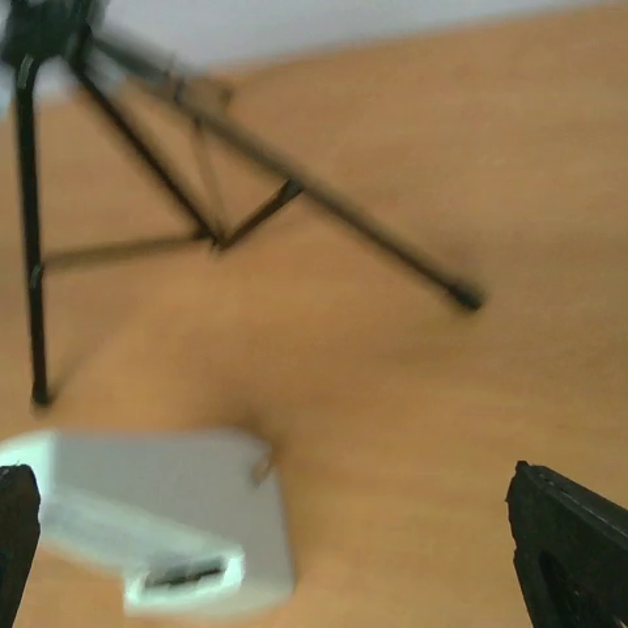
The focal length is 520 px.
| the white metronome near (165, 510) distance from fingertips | 175 mm |
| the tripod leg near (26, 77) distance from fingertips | 277 mm |
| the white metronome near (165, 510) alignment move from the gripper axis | left by 52 mm, down by 125 mm |
